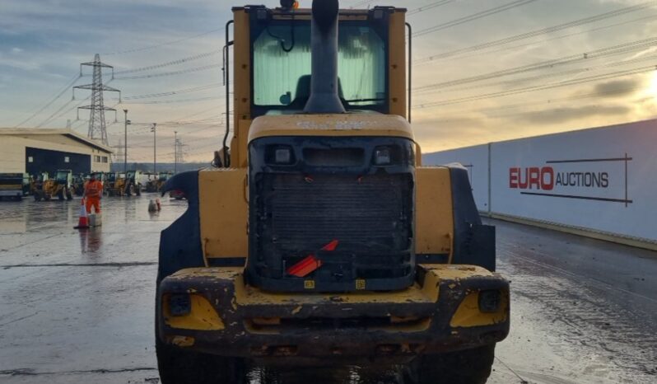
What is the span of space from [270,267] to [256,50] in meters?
2.35

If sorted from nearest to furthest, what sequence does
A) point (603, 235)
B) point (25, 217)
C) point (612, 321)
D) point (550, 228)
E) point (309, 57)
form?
point (309, 57), point (612, 321), point (603, 235), point (550, 228), point (25, 217)

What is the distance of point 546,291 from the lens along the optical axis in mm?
8414

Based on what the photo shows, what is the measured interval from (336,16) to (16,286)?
7554 mm

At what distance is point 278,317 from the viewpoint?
3480 millimetres

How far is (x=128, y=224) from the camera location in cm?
2022

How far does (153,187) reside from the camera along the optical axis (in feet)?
180

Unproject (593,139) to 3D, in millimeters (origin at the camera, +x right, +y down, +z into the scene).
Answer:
(6925, -1368, 14867)

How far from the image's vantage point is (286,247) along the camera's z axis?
3740mm

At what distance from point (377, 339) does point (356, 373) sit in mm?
1750

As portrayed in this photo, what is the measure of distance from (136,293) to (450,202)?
18.8ft

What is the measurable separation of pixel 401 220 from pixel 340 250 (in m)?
0.45

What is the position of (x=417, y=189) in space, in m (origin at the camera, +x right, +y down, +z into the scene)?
(0.68, -0.02, 4.34)

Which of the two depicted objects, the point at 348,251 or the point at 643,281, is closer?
the point at 348,251

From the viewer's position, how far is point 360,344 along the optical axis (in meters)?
3.45

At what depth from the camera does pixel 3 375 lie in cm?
497

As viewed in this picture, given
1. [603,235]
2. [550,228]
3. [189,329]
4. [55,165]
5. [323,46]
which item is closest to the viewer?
[189,329]

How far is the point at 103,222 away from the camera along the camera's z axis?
21.3 meters

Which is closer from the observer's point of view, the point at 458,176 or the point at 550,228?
the point at 458,176

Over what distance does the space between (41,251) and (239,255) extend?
1087 cm

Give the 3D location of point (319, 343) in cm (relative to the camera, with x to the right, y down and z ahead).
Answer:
(-5, 91, 343)

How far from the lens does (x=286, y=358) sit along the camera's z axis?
11.7 feet

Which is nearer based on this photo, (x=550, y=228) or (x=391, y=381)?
(x=391, y=381)
